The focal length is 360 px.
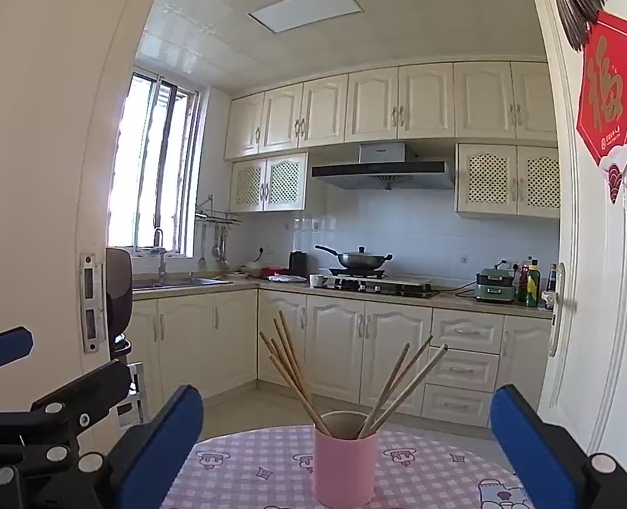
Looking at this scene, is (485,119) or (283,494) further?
(485,119)

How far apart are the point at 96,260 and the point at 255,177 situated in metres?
2.514

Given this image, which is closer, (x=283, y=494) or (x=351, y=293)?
(x=283, y=494)

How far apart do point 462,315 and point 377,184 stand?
1097mm

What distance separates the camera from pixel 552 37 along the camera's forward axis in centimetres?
74.5

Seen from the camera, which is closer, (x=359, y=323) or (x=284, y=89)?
(x=359, y=323)

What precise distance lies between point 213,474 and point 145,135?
2467mm

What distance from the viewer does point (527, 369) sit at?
160.9 centimetres

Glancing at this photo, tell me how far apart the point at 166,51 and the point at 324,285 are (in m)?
2.002

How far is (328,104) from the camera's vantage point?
243.9cm

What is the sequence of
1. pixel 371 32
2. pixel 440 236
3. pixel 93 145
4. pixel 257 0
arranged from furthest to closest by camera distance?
pixel 440 236 > pixel 371 32 > pixel 257 0 > pixel 93 145

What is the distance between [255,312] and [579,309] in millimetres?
2113

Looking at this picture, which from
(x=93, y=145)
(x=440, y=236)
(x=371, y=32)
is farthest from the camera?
(x=440, y=236)

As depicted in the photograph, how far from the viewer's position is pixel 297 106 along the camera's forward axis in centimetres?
257.3

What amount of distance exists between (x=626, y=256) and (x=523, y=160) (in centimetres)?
172.5

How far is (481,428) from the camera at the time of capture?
1.710 metres

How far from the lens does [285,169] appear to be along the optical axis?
272.6cm

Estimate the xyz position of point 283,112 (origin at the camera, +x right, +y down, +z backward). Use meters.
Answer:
(-0.240, -1.092, -2.631)

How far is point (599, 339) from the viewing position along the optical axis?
0.503m

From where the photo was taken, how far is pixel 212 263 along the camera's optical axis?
2.871 metres

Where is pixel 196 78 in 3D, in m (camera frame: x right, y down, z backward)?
(-0.956, -1.415, -2.551)

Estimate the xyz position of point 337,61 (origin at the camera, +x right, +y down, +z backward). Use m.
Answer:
(0.142, -1.361, -2.276)

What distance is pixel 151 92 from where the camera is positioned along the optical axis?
7.585 feet
